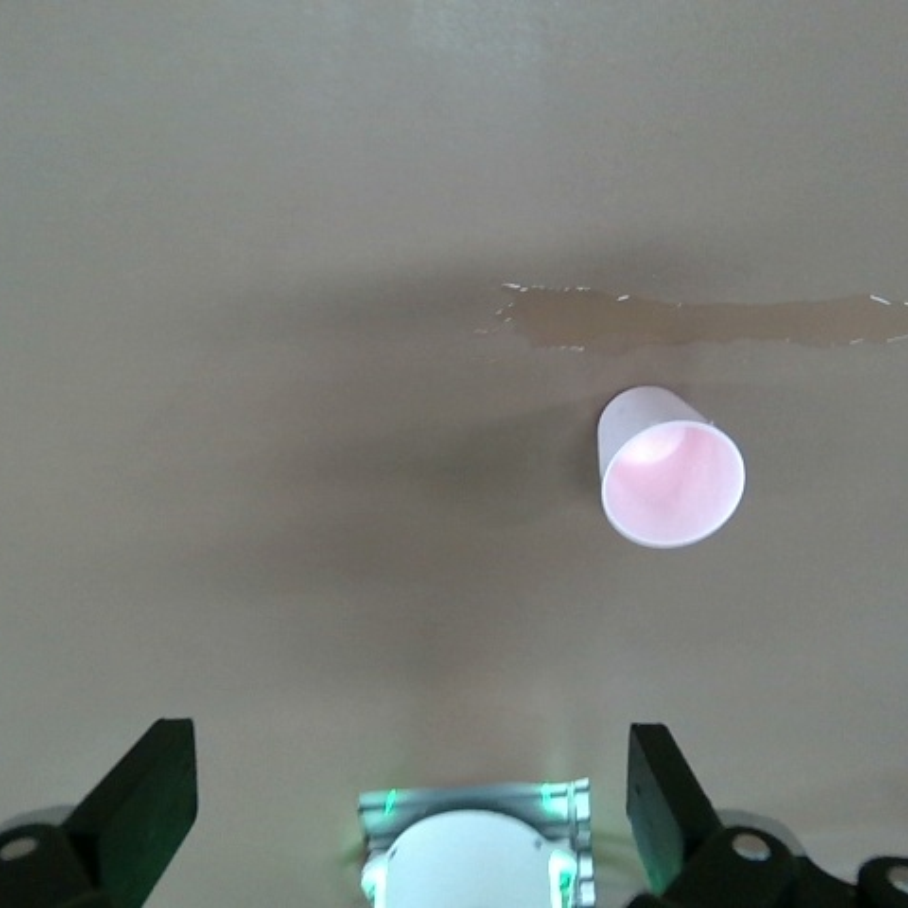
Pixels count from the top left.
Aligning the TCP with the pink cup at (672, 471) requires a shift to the right.
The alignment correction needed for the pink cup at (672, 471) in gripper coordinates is 13.9 centimeters right and 3.1 centimeters up.
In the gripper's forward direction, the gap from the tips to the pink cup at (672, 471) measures 29.1 centimeters.
